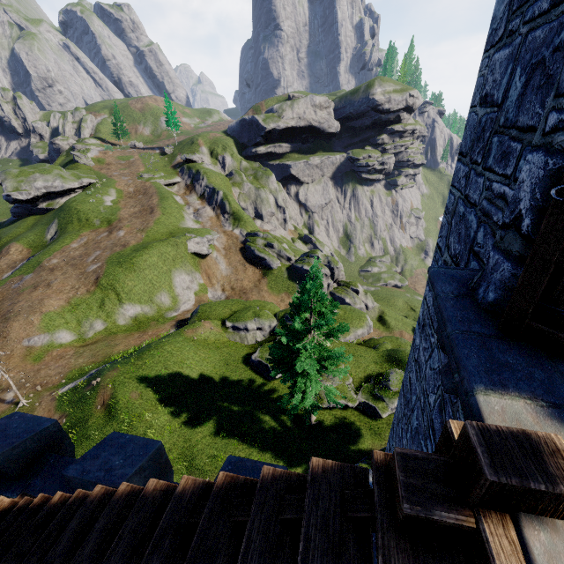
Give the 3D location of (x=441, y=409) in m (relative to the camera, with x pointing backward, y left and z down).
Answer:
(-3.74, -2.11, 1.69)

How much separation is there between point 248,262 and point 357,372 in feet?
84.5

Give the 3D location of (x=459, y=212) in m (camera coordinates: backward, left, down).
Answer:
(-3.94, -2.48, -0.97)

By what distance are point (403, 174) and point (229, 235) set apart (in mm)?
57389

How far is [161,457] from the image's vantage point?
6.63 m

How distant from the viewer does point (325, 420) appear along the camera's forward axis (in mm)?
20609

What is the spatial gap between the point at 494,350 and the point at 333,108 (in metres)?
84.7

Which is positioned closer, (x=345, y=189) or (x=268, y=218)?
(x=268, y=218)

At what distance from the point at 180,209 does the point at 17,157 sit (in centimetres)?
6611

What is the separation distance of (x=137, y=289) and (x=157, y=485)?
116ft

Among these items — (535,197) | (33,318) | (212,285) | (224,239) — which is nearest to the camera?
(535,197)

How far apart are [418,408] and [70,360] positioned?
31229 mm

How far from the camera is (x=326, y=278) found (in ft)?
135

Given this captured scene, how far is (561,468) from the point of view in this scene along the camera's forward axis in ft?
3.47

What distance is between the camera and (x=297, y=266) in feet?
137

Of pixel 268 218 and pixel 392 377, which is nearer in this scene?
pixel 392 377

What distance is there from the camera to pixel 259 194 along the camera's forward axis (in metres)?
61.1

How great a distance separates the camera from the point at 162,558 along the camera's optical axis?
1.76m

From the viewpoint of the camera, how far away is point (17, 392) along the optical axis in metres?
21.0

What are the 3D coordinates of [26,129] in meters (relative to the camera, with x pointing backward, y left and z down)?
(-77.31, 69.94, -41.92)

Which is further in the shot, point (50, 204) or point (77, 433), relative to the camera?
point (50, 204)

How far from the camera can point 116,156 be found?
206 ft

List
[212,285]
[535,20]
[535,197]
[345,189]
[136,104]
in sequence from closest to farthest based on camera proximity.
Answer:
[535,197]
[535,20]
[212,285]
[345,189]
[136,104]
